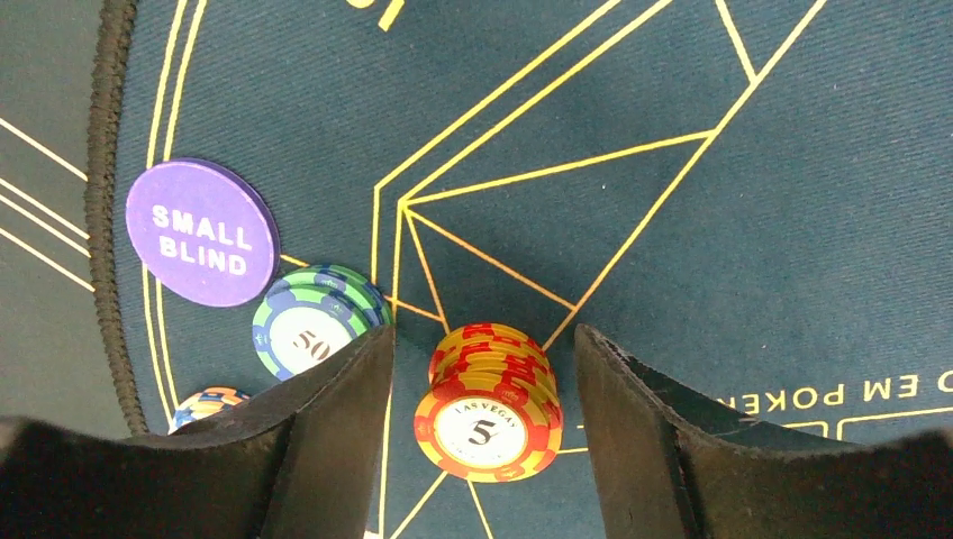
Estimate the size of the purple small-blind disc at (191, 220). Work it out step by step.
Real size ≈ 4.7 cm
Edge pixels: (144, 173), (262, 291)
Apparent size = sqrt((262 - 144)^2 + (291 - 173)^2) = 167 px
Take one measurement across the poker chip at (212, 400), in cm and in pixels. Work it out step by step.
Real size ≈ 2.4 cm
Edge pixels: (172, 418), (238, 390)
Apparent size = sqrt((238 - 172)^2 + (418 - 390)^2) = 72 px
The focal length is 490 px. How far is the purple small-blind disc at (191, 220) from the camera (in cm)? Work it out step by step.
Depth = focal length * real size / apparent size = 490 * 4.7 / 167 = 13.8 cm
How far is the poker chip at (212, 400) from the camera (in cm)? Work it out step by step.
Depth = focal length * real size / apparent size = 490 * 2.4 / 72 = 16.3 cm
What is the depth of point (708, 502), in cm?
6.2
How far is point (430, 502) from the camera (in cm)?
19.1
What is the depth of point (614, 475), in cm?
10.5
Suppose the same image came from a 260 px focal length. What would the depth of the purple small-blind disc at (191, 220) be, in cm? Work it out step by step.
Depth = focal length * real size / apparent size = 260 * 4.7 / 167 = 7.3 cm
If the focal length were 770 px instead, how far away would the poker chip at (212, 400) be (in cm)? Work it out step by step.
Depth = focal length * real size / apparent size = 770 * 2.4 / 72 = 25.7 cm
